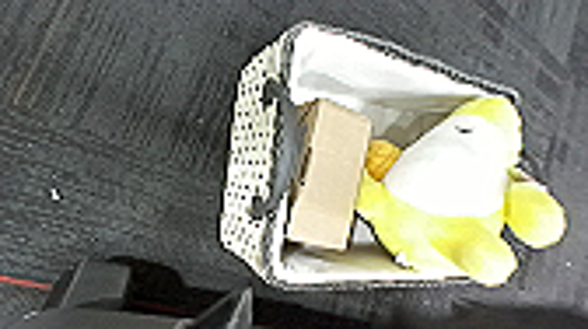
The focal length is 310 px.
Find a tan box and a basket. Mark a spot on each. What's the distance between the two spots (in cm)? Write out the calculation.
Tan box: pixel (327, 187), depth ≈ 36.1 cm
Basket: pixel (327, 61), depth ≈ 39.4 cm
Offset across the image ≈ 15.7 cm
Depth offset = 39.4 - 36.1 = 3.3 cm
Distance = √(offset across the image² + depth offset²) = √(15.7² + 3.3²) = 16.0 cm
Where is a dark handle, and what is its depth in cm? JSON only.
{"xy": [292, 131], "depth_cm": 27.5}
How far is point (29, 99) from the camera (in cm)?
36.1
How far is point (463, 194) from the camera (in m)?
0.352
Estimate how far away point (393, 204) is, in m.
0.383
